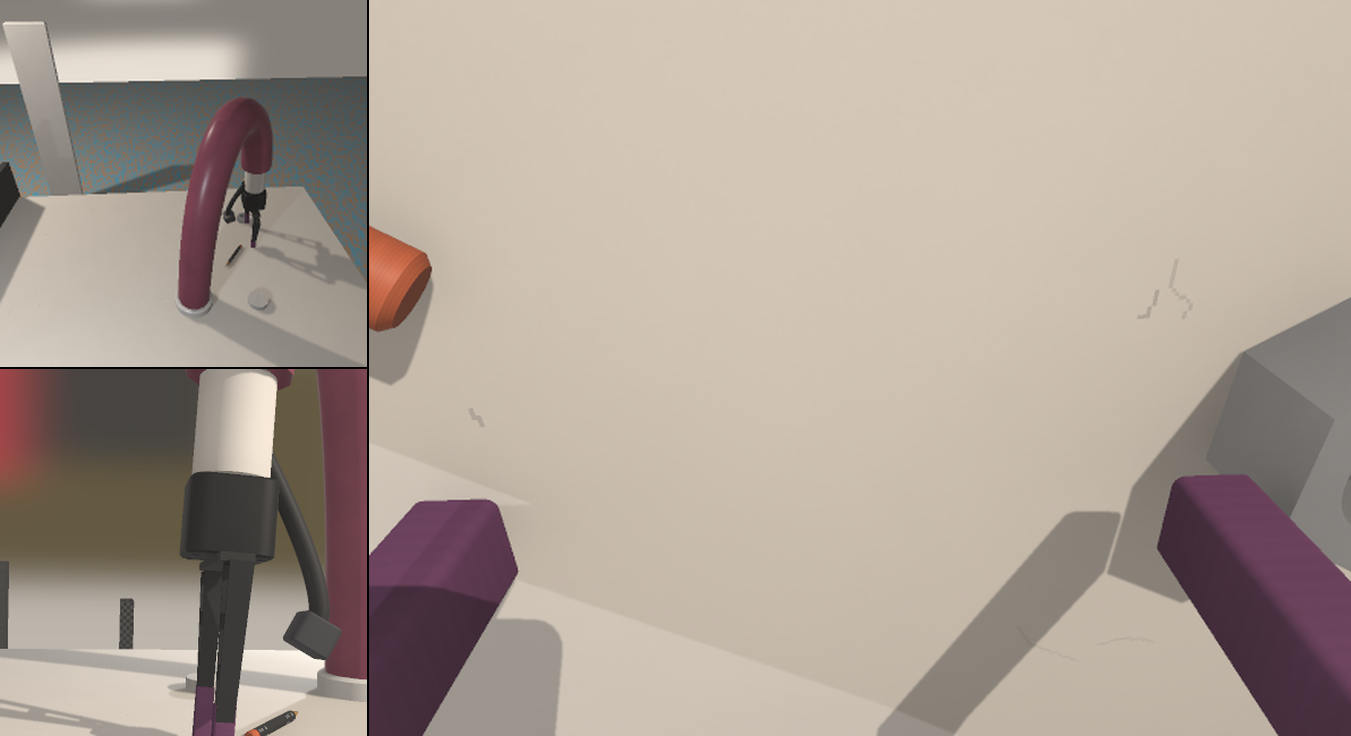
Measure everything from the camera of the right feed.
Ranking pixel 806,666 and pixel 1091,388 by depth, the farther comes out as pixel 806,666.
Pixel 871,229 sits 0.08 m from the camera.
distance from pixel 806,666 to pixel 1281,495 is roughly 0.08 m
